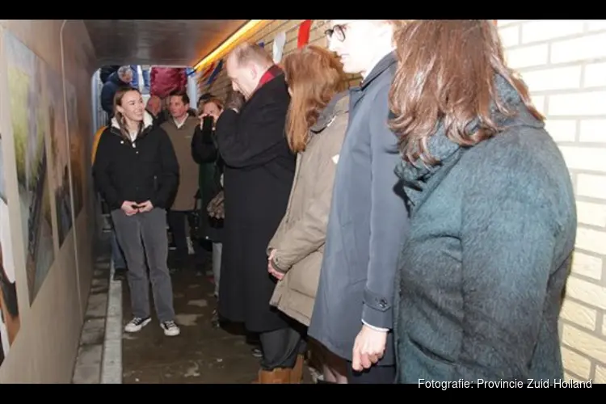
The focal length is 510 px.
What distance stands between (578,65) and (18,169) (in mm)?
2135

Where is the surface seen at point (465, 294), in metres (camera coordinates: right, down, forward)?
(0.37, 0.21, 1.18)

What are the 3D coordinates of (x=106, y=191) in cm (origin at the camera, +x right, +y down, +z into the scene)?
(-146, -7, 381)

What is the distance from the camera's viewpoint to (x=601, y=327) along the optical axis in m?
1.65

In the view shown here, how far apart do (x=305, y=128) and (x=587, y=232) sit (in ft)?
4.08

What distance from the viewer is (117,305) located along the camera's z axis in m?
4.71

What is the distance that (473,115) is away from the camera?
118cm

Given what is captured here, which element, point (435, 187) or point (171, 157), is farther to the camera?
point (171, 157)

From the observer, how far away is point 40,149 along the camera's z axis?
2.69 metres

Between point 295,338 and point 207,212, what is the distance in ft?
4.63

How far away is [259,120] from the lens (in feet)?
8.73

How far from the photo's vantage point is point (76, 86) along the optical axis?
5160mm

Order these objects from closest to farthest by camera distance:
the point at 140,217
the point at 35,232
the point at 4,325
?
the point at 4,325 < the point at 35,232 < the point at 140,217

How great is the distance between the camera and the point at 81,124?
530 cm

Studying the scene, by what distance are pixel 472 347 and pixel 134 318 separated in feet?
11.4

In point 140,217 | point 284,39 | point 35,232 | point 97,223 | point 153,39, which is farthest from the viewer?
point 153,39

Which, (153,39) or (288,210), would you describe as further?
(153,39)

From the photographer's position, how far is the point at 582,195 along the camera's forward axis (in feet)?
5.53

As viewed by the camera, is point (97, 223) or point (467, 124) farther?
point (97, 223)

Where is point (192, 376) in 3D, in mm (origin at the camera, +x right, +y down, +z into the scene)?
(-738, 1164, 3430)

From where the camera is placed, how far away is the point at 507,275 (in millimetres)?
1095

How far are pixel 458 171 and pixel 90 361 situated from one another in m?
3.31

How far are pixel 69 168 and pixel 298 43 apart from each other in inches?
81.0
